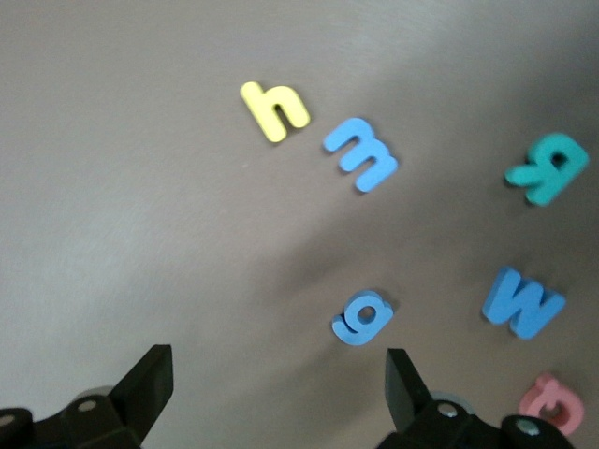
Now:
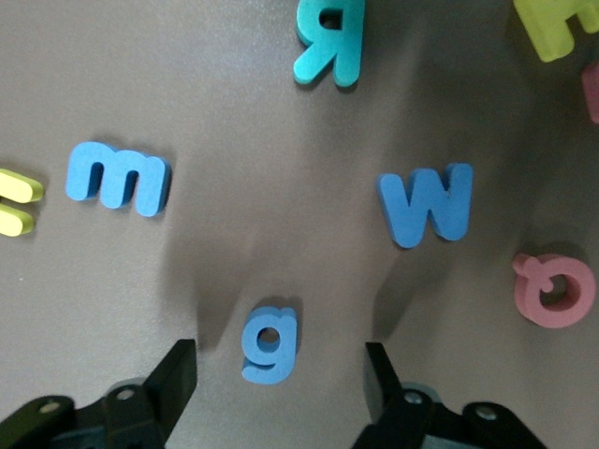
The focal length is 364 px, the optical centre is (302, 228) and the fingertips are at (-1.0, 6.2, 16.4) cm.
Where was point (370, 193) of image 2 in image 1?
[491, 270]
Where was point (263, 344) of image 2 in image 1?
[360, 316]
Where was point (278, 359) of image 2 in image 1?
[362, 331]
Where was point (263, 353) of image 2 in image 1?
[357, 321]
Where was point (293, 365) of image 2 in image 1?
[370, 340]
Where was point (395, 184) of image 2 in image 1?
[514, 278]
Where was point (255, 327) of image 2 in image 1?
[364, 302]
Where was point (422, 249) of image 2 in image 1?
[495, 328]
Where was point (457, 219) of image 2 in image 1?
[532, 327]
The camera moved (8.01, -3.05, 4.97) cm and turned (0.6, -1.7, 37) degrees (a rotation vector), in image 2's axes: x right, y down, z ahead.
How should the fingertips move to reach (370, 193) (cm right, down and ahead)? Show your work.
Same point in image 1: (491, 270)
Lens distortion: small
With the camera's turn undone = (491, 270) rotated by (-0.6, 1.7, -37) degrees = (492, 147)
Disparity in x = 492 − 370 = 122 px
Pixels from centre = 492 − 302 = 190 px
Depth = (focal length × move right − pixels from centre × move ahead) ÷ disparity = (364 × 8.01 − 190 × 4.97) ÷ 122 = (2915.64 − 944.3) ÷ 122 = 1971.34 ÷ 122 = 16.2 cm
Right of the camera = (x − centre x) × depth ÷ focal length = (370 − 302) × 16.2 ÷ 364 = 3.0 cm
Down from the camera = (y − centre y) × depth ÷ focal length = (193 − 228) × 16.2 ÷ 364 = -1.6 cm
Offset = (right, down, depth) − fingertips = (3.0, -1.6, 16.2) − (-1.0, 6.2, 16.4) = (4.0, -7.8, -0.2) cm
Between the fingers? no
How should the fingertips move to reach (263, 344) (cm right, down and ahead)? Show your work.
Same point in image 1: (360, 316)
Lens distortion: small
With the camera's turn undone = (360, 316) rotated by (-0.6, 1.7, -37) degrees = (413, 264)
Disparity in x = 413 − 263 = 150 px
Pixels from centre = 413 − 302 = 111 px
Depth = (focal length × move right − pixels from centre × move ahead) ÷ disparity = (364 × 8.01 − 111 × 4.97) ÷ 150 = (2915.64 − 551.67) ÷ 150 = 2363.97 ÷ 150 = 15.8 cm
Right of the camera = (x − centre x) × depth ÷ focal length = (263 − 302) × 15.8 ÷ 364 = -1.7 cm
Down from the camera = (y − centre y) × depth ÷ focal length = (344 − 228) × 15.8 ÷ 364 = 5.0 cm
Offset = (right, down, depth) − fingertips = (-1.7, 5.0, 15.8) − (-1.0, 6.2, 16.4) = (-0.7, -1.2, -0.6) cm
Between the fingers? maybe
